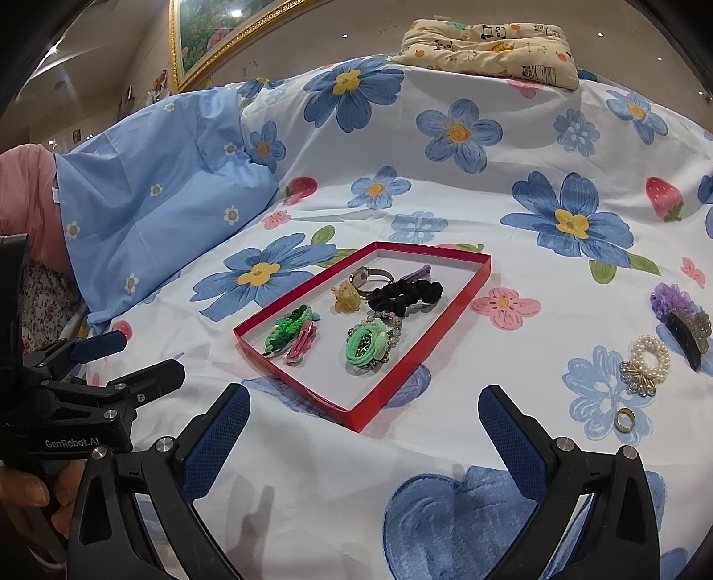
In the real scene, the surface at (502, 408) and the surface at (184, 389) are separated by 245 millimeters, point to point.
Measured from the camera, the farther of the surface at (288, 400) and the surface at (459, 420) is the surface at (288, 400).
Measured from the camera, the surface at (502, 408) is 86 millimeters away.
The depth of the surface at (488, 265) is 332 millimeters.
